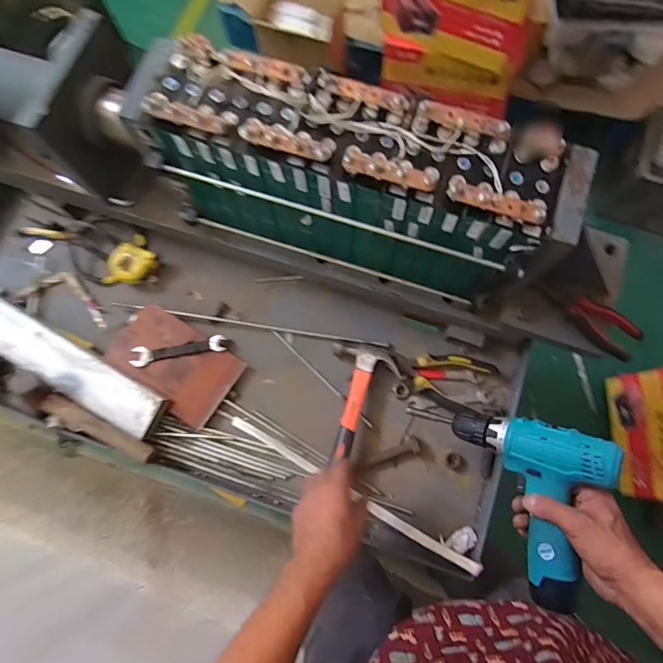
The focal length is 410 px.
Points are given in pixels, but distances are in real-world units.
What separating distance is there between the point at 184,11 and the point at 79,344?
5.345ft

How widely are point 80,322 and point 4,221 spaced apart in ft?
0.86

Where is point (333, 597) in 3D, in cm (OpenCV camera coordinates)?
(0.3, 38.9, 58.7)

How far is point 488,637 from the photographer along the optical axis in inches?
13.12

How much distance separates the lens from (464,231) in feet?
1.59

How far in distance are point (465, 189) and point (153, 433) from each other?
23.27 inches

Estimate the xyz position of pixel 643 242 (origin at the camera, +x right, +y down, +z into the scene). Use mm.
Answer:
(1140, -322, 1492)

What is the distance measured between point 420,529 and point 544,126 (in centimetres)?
135.7

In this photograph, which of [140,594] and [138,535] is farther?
[138,535]

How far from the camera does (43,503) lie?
1.22 m

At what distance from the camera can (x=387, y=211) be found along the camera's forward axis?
1.650 ft

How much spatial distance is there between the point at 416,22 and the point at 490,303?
2.794ft

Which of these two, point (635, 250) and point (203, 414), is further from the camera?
point (635, 250)

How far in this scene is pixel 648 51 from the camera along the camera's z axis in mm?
1234

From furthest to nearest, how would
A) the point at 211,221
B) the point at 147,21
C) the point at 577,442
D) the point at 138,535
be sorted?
the point at 147,21, the point at 138,535, the point at 211,221, the point at 577,442

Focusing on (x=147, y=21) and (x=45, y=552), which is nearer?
(x=45, y=552)

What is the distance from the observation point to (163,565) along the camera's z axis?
1124 millimetres

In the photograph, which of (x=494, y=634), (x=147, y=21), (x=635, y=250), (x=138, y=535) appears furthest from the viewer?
(x=147, y=21)

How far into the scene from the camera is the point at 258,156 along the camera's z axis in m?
0.49

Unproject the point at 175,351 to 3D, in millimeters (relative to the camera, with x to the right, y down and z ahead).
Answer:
(-268, 35, 711)

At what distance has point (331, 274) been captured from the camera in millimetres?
686

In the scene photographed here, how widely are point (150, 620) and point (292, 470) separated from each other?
0.69 meters

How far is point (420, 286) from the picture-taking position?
64.3 cm
